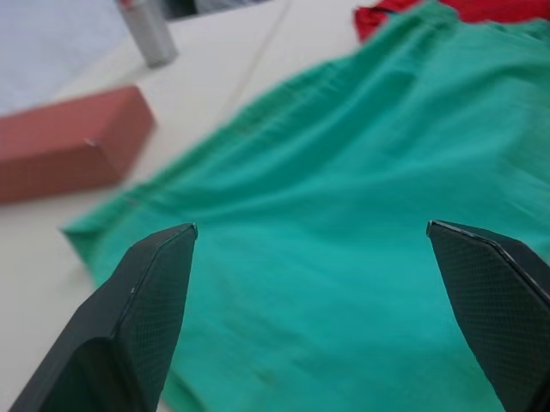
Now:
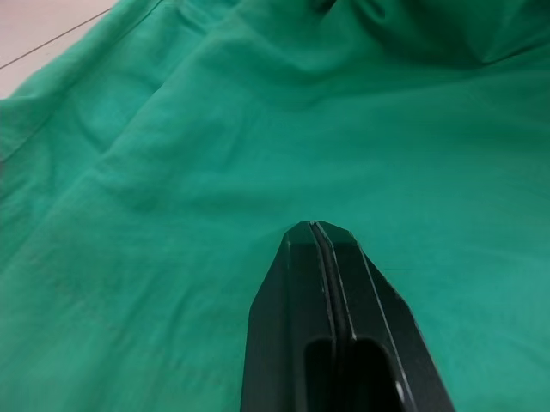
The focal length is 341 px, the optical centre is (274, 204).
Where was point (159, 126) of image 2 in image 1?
[311, 199]
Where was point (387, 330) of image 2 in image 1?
on the gripper
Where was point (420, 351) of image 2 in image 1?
on the gripper
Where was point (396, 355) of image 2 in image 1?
on the gripper
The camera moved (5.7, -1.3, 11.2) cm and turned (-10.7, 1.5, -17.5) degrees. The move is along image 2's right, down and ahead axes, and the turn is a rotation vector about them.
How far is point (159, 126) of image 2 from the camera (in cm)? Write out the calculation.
Match in image 1: (311, 199)
Lens distortion: small
With the camera's turn undone = (311, 199) rotated by (10.7, -1.5, 17.5) degrees = (312, 146)
Disparity in x = 312 - 159 = 153 px
Pixels from centre = 312 - 274 = 38 px
Depth = (focal length * move right - pixels from centre * move ahead) / disparity = (341 * 5.7 - 38 * 11.2) / 153 = (1943.7 - 425.6) / 153 = 1518.1 / 153 = 9.9 cm
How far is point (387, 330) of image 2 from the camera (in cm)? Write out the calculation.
Match in image 1: it moves with the camera, so can't triangulate
Depth: about 5.8 cm
